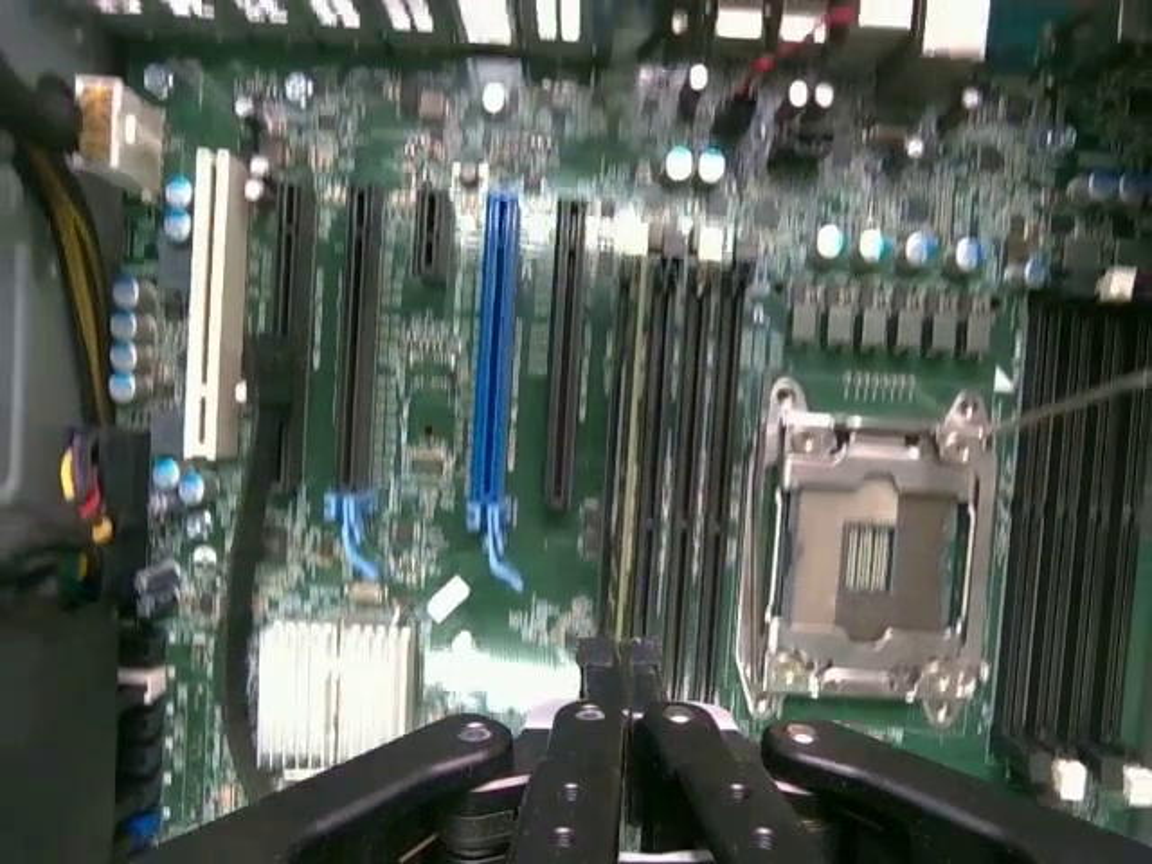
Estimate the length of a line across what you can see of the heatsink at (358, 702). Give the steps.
True span ≈ 4.7 cm
Opposite edges: (258, 697), (416, 705)
Span in pixels = √((416 − 258)² + (705 − 697)²) = 158 px
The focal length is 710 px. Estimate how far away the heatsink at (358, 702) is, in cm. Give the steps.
Depth = focal length × true span ÷ span in pixels = 710 × 4.7 ÷ 158 = 21.1 cm
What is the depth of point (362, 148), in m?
0.212
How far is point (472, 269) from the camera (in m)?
0.213
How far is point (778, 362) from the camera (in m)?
0.214
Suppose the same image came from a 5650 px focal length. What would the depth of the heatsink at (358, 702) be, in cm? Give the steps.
Depth = focal length × true span ÷ span in pixels = 5650 × 4.7 ÷ 158 = 168.1 cm
